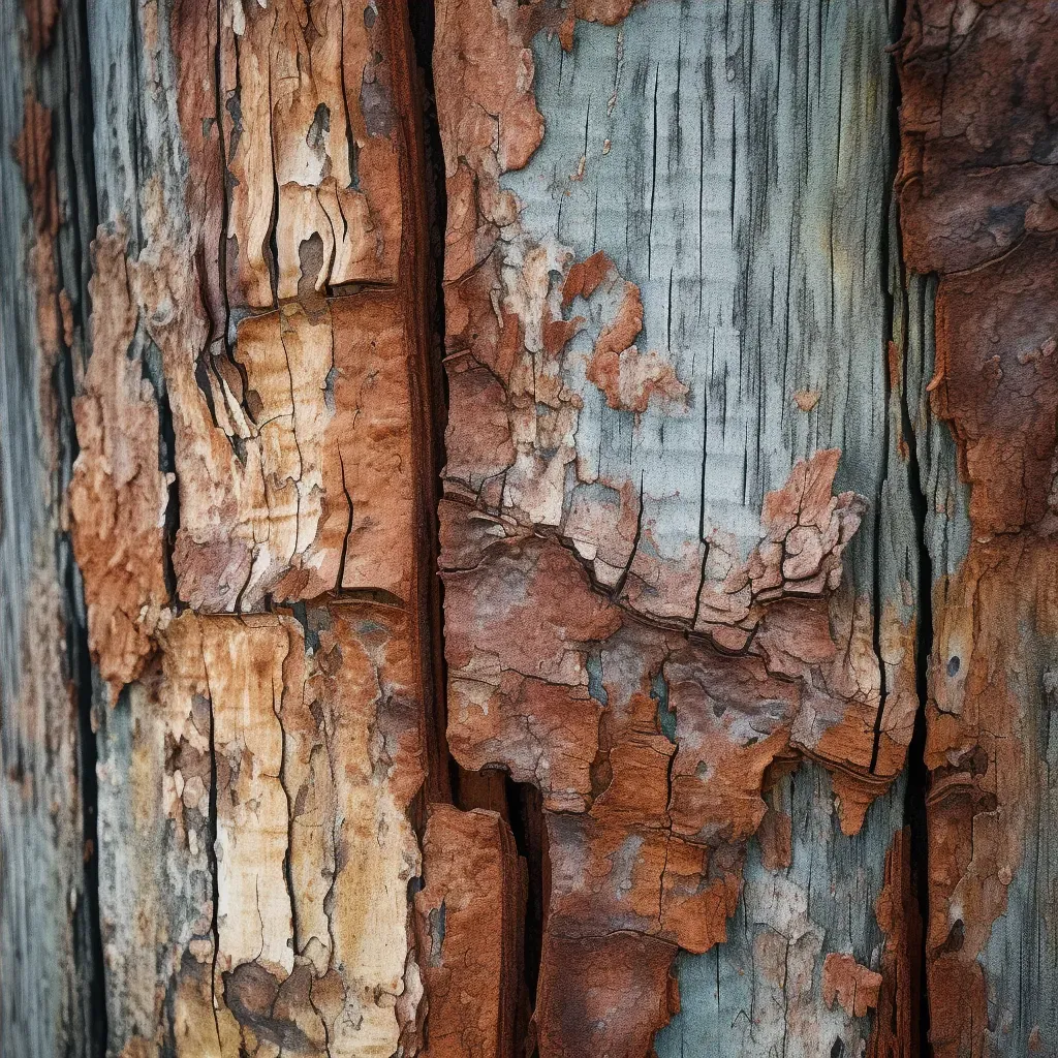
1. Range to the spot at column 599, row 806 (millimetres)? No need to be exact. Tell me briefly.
345 mm, roughly.
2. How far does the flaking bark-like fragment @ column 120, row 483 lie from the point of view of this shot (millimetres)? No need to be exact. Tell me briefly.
It's roughly 386 mm from the lens.
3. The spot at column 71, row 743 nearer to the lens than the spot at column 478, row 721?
No.
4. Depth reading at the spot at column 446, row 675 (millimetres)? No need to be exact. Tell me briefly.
Roughly 356 mm.
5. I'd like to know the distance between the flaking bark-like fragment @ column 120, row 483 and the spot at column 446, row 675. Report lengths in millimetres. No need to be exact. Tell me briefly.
I get 112 mm.
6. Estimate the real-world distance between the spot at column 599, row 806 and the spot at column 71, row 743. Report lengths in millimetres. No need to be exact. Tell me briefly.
Just about 166 mm.
